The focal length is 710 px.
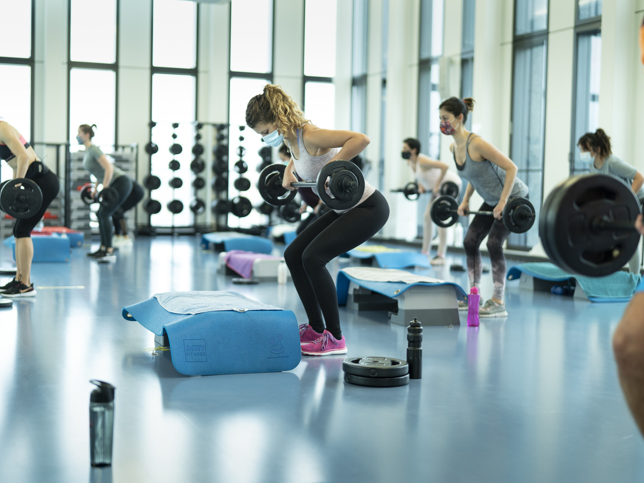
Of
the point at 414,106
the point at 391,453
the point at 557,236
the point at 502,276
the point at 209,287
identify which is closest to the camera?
the point at 557,236

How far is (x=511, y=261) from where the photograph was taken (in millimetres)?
9168

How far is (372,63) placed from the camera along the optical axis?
12.9 meters

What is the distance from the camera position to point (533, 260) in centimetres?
902

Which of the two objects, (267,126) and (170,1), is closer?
(267,126)

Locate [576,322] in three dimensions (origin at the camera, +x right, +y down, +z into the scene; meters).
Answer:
(1.74, 0.56, 4.89)

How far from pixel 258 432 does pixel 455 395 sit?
95 centimetres

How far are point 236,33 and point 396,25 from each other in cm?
333

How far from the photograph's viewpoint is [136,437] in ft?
7.50

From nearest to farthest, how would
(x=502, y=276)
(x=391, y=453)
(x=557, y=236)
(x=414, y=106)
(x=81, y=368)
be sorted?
1. (x=557, y=236)
2. (x=391, y=453)
3. (x=81, y=368)
4. (x=502, y=276)
5. (x=414, y=106)

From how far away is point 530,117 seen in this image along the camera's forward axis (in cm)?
954

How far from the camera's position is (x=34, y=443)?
7.17 feet

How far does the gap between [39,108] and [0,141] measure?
27.5 ft

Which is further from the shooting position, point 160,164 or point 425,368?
point 160,164

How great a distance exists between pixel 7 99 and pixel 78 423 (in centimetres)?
1144

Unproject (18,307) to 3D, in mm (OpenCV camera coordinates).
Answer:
(-2055, 449, 4789)

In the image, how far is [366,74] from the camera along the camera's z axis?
1325cm

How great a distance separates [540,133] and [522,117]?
15.5 inches

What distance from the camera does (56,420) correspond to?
2.44 m

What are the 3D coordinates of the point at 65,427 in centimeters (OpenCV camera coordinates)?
(-86, 62, 236)

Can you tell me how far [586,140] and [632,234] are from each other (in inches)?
167

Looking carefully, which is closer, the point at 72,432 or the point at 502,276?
the point at 72,432

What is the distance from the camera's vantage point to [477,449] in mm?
2269
